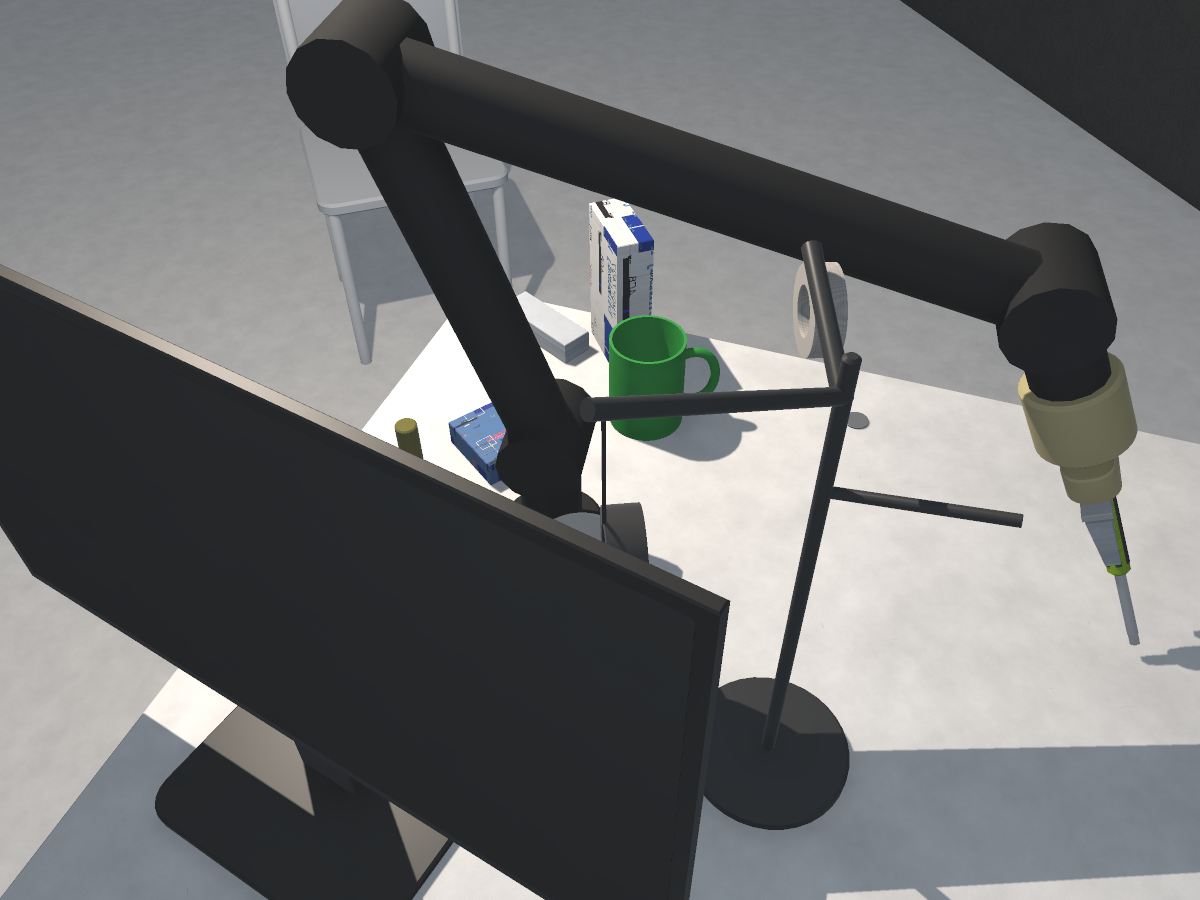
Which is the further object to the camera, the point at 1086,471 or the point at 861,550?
the point at 861,550

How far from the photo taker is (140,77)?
3744 millimetres

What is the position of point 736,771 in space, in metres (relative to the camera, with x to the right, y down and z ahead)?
(0.105, 0.248, 0.776)

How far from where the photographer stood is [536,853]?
0.601 m

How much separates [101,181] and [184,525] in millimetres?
3093

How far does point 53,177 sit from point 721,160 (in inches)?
127.54

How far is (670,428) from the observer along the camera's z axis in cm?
105.6

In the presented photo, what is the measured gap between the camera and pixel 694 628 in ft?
1.189

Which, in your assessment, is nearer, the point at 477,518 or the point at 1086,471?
the point at 477,518

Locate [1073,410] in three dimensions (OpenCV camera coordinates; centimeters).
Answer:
(33.2, -2.8, 70.5)

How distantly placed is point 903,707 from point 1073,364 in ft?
1.042

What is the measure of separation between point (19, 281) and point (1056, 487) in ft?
2.979

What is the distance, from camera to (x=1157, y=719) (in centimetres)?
82.0

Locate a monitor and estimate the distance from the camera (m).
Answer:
(357,629), 0.533 m

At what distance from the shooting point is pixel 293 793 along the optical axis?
77.0 cm

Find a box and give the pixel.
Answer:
(618, 267)

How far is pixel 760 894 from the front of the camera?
723 mm

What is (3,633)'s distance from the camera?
197.4 centimetres

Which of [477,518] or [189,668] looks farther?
[189,668]
